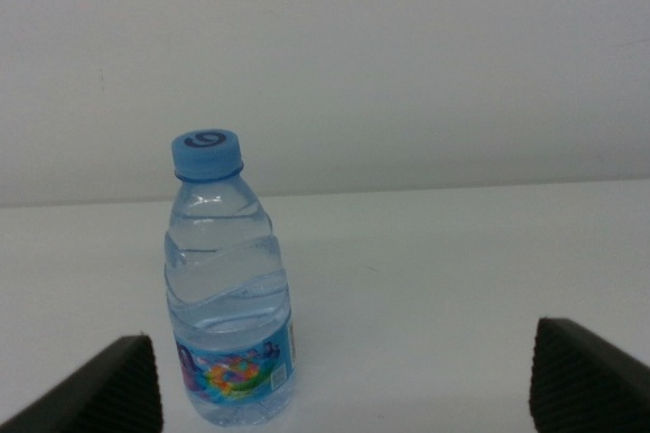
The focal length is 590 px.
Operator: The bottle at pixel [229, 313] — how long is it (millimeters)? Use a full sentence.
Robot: Based on the photo, the length of the bottle at pixel [229, 313] is estimated at 161 millimeters.
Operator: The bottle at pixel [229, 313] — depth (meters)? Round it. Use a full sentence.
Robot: The bottle at pixel [229, 313] has a depth from the camera of 0.29 meters.
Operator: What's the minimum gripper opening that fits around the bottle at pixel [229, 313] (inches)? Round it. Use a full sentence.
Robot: Edge to edge, the bottle at pixel [229, 313] spans 2 inches.
